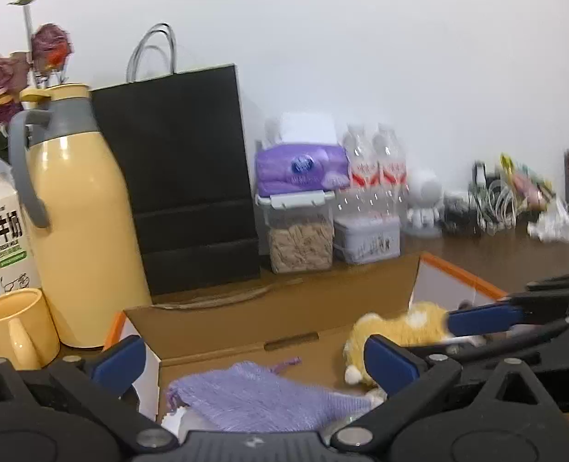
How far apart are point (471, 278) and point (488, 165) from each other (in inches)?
23.92

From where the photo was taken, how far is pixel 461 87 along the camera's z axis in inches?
26.80

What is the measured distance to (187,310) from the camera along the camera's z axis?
309 mm

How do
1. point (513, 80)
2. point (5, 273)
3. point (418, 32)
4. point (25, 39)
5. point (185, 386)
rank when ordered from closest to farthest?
1. point (185, 386)
2. point (5, 273)
3. point (25, 39)
4. point (418, 32)
5. point (513, 80)

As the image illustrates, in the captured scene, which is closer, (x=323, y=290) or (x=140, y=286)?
(x=323, y=290)

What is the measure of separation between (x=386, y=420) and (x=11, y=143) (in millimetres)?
362

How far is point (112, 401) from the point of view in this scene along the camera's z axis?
6.5cm

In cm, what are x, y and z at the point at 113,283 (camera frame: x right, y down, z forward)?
(-19.4, 5.8, 35.3)

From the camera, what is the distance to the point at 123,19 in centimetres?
48.2

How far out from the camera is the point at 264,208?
0.50 m

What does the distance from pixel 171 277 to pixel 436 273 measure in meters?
0.37

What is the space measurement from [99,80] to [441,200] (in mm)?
719

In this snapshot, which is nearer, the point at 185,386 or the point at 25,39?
the point at 185,386

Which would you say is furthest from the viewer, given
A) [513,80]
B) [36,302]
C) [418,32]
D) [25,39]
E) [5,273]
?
[513,80]

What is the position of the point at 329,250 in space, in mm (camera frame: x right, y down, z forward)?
(70, 31, 531)

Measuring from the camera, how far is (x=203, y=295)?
48.8 cm

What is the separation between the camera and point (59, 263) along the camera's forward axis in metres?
0.32

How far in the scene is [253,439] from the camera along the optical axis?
5.7 cm

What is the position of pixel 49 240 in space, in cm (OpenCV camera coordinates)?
(-25.1, 0.7, 30.7)

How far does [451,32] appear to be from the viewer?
643 mm

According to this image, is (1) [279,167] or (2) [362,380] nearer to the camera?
(2) [362,380]

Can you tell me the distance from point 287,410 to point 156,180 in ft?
1.27

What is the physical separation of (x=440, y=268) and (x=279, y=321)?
17.8 cm
